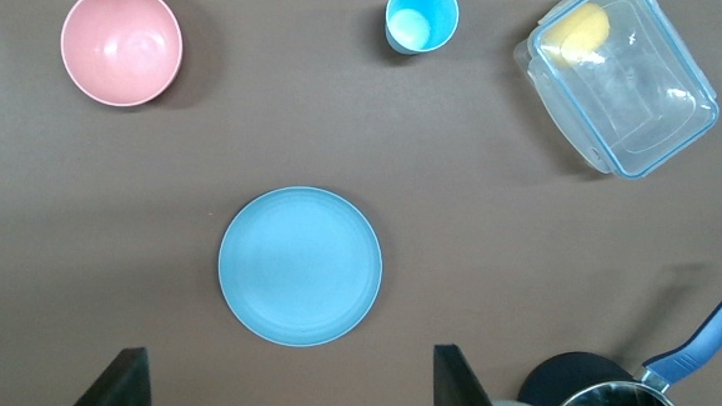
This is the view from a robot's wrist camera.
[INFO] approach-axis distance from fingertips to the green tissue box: Green tissue box not visible.
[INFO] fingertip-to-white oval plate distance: No white oval plate in this image.
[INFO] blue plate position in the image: (299, 266)
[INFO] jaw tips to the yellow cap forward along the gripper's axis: Not found.
